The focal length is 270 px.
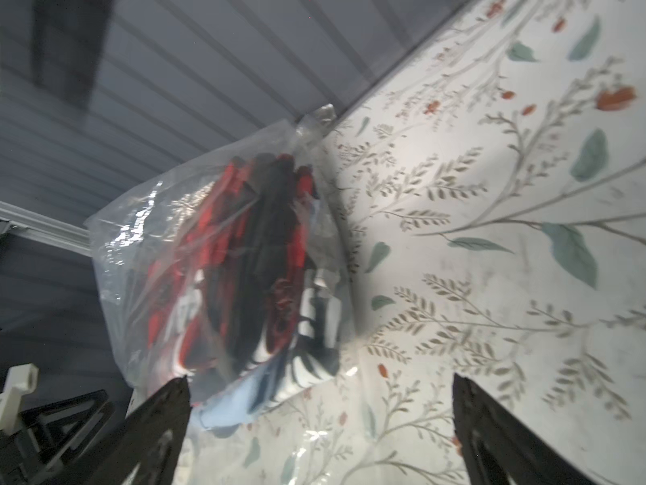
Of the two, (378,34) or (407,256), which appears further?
(378,34)

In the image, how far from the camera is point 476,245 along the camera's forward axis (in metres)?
0.184

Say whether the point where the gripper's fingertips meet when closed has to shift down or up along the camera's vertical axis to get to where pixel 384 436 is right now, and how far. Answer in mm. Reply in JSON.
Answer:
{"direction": "down", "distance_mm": 74}

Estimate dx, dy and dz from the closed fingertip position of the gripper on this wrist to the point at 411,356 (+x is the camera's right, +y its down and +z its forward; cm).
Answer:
(6.2, 2.5, 9.6)

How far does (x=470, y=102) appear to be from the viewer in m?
0.224

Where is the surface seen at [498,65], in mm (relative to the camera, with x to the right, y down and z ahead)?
(141, -132, 215)

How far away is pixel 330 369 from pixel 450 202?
146mm

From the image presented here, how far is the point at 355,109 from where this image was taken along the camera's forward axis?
348 millimetres

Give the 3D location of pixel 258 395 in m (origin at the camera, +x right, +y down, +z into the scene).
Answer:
(-0.046, 0.102, 0.198)

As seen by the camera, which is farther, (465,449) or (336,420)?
(336,420)

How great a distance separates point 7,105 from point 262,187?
0.466 m

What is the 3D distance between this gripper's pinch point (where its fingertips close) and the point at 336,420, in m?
0.149

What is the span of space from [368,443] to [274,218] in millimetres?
179

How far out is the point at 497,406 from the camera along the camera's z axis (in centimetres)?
7.4

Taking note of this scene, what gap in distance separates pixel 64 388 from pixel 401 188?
2.682 ft

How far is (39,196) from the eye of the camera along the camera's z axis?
579 mm

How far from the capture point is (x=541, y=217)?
16.1 cm

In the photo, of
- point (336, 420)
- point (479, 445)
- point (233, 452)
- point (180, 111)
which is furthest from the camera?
point (180, 111)

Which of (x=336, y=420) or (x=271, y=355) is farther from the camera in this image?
(x=336, y=420)

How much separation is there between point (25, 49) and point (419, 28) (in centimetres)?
49.5

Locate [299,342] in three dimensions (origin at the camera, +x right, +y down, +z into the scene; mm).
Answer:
(-17, 66, 194)

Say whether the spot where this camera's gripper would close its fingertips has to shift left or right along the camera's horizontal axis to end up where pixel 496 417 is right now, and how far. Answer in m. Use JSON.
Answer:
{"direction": "right", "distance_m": 0.045}

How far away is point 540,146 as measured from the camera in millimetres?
174

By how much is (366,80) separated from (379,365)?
325mm

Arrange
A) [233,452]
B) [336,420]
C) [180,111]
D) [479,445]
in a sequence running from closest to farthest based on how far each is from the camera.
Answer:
[479,445] → [336,420] → [233,452] → [180,111]

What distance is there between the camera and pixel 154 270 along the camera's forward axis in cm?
28.3

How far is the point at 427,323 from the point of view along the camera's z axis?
0.627ft
